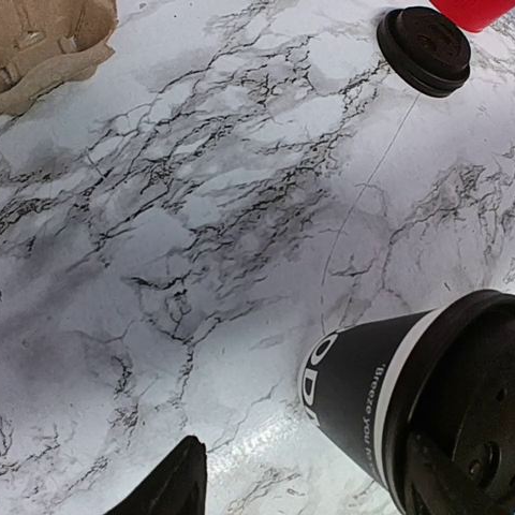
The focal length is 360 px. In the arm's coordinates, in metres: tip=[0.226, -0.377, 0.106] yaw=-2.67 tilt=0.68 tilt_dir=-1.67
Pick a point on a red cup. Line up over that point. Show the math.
Red cup: at (473, 15)
Spot straight below the gripper: (231, 388)
Offset right in the image ≈ 0.235 m
Offset up in the image ≈ 0.338 m
Image right, in the arm's axes = (cos(yaw), sin(yaw)) = (cos(-2.67), sin(-2.67)) = (-0.891, -0.454)
Image up, in the arm's axes = (-sin(yaw), cos(yaw)) = (0.454, -0.891)
Move = offset right × image right + offset up × image up = 0.235 × (-0.891, -0.454) + 0.338 × (0.454, -0.891) = (-0.056, -0.408) m
Goal = tip + move = (0.226, -0.377) + (-0.056, -0.408) = (0.170, -0.785) m
Length of the move = √((-0.056)² + (-0.408)²) = 0.412 m
Lined up before the move (within 0.02 m)? 0.412 ≥ 0.02, so no
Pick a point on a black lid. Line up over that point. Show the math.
Black lid: at (426, 48)
Spot straight below the gripper: (231, 388)
Offset right in the image ≈ 0.141 m
Offset up in the image ≈ 0.240 m
Image right, in the arm's axes = (cos(yaw), sin(yaw)) = (cos(-2.67), sin(-2.67)) = (-0.891, -0.454)
Image up, in the arm's axes = (-sin(yaw), cos(yaw)) = (0.454, -0.891)
Move = offset right × image right + offset up × image up = 0.141 × (-0.891, -0.454) + 0.240 × (0.454, -0.891) = (-0.017, -0.278) m
Goal = tip + move = (0.226, -0.377) + (-0.017, -0.278) = (0.209, -0.655) m
Length of the move = √((-0.017)² + (-0.278)²) = 0.279 m
Lined up before the move (within 0.02 m)? 0.279 ≥ 0.02, so no
